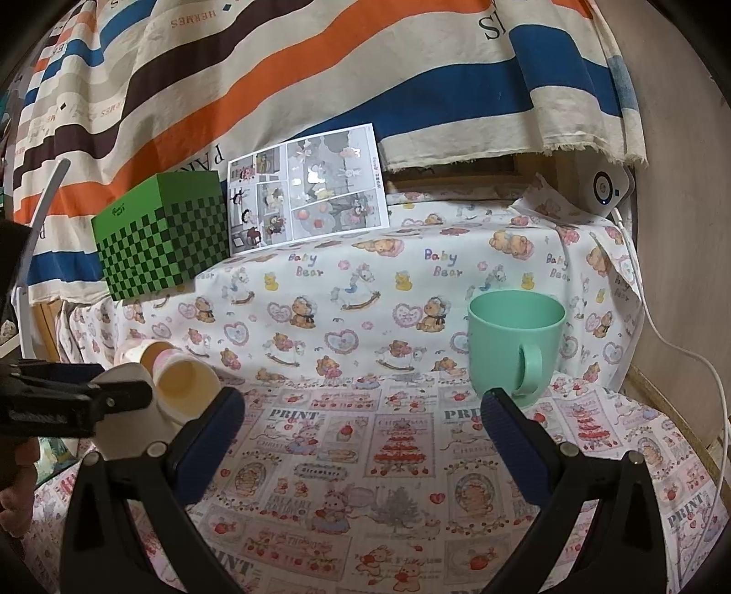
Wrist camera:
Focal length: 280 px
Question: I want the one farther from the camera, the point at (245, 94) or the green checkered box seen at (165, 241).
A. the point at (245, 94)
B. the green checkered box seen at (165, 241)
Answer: A.

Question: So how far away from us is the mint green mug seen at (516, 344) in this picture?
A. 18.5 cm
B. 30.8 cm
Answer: A.

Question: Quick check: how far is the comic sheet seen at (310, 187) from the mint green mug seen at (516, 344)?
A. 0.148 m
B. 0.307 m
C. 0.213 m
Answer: B.

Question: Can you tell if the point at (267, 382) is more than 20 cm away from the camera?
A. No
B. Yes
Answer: B.

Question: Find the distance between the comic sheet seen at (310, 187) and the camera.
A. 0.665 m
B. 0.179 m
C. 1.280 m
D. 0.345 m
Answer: D.

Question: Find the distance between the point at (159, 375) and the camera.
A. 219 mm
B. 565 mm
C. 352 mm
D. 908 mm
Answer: A.

